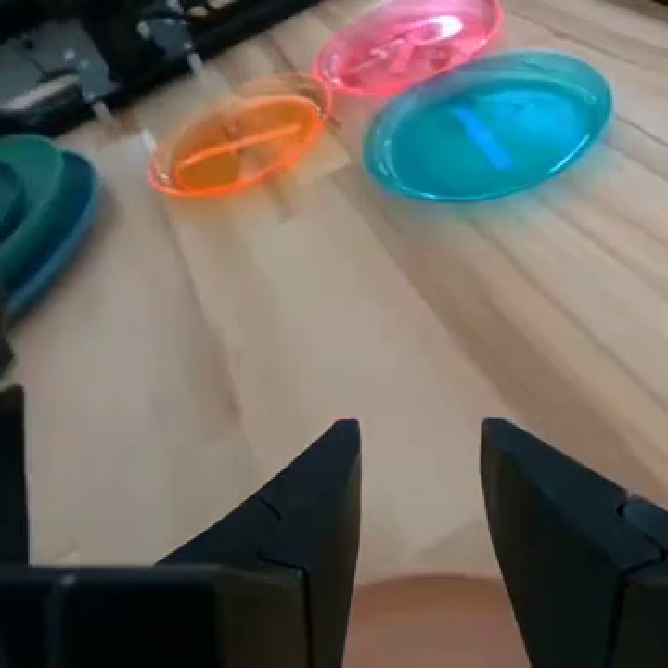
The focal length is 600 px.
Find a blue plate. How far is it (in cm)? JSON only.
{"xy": [494, 123], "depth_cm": 39.9}
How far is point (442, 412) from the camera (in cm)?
27.1
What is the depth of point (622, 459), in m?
0.234
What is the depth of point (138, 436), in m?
0.317
